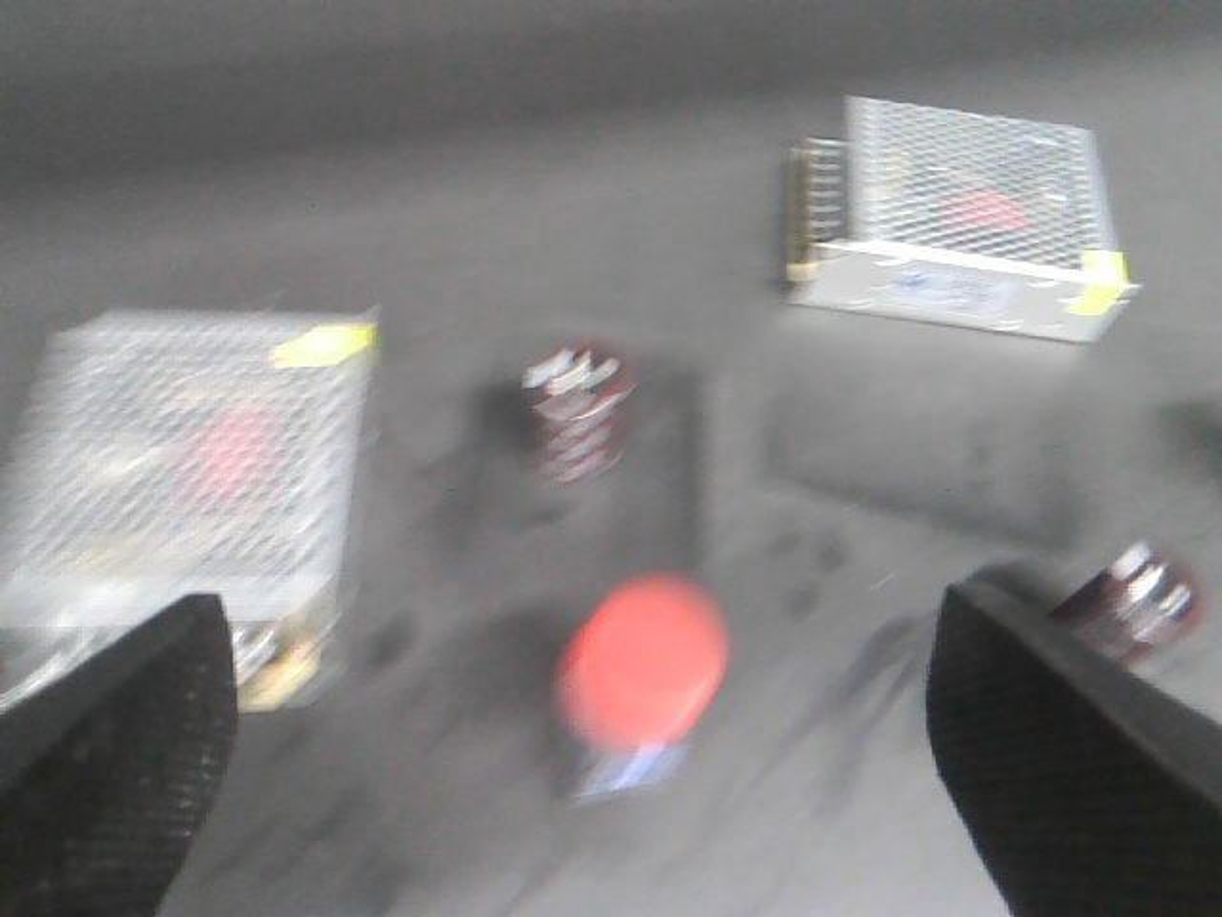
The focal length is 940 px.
Question: Do you know how wide the red cap at 642,669 is?
Answer: approx. 1.5 in

Question: How far off is the red cap at 642,669 from whoever took this picture?
Answer: approx. 10.0 in

Question: The red cap at 642,669 — real length?
Answer: approx. 2.7 in

